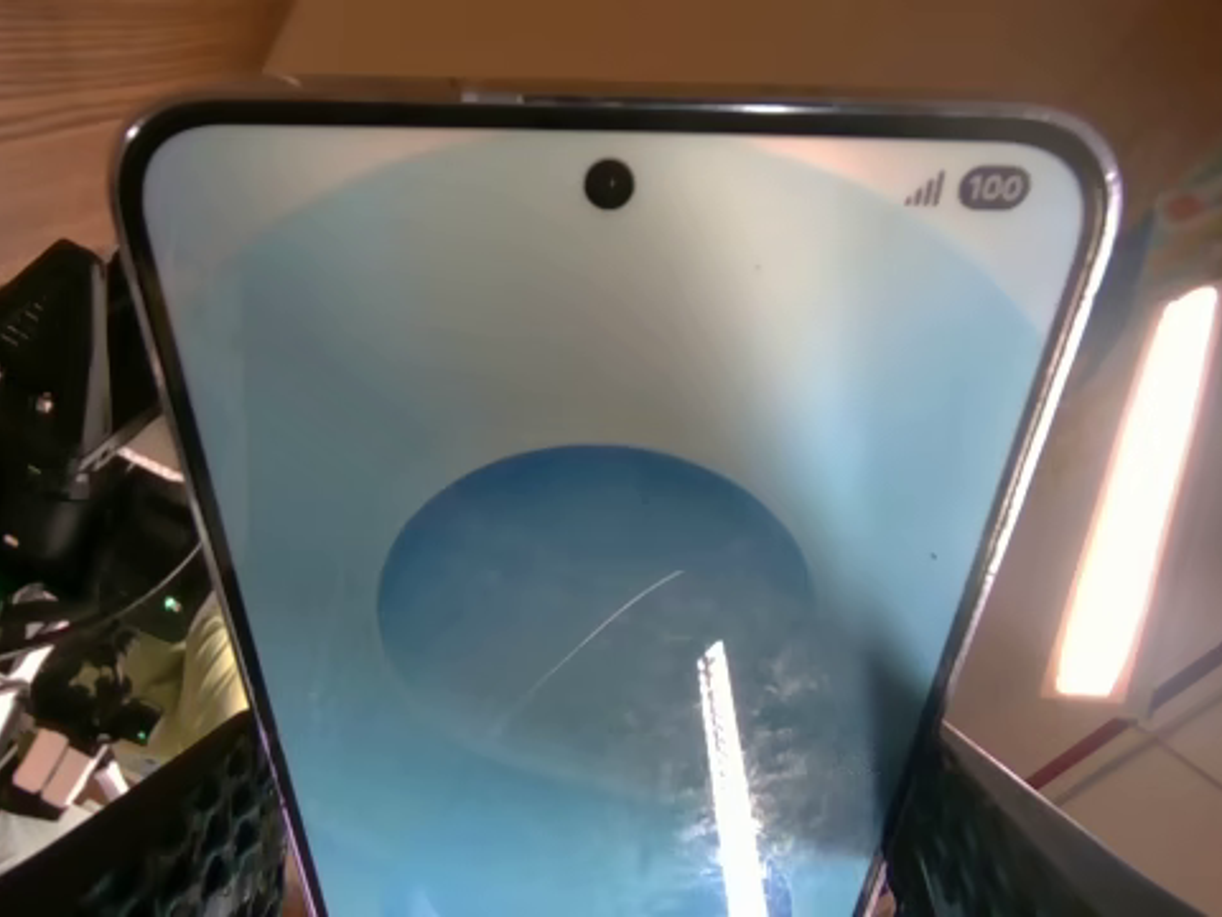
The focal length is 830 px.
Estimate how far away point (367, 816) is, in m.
0.091
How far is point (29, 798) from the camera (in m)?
1.618
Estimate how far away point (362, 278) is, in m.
0.065
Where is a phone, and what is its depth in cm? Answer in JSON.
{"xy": [614, 357], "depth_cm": 6.7}
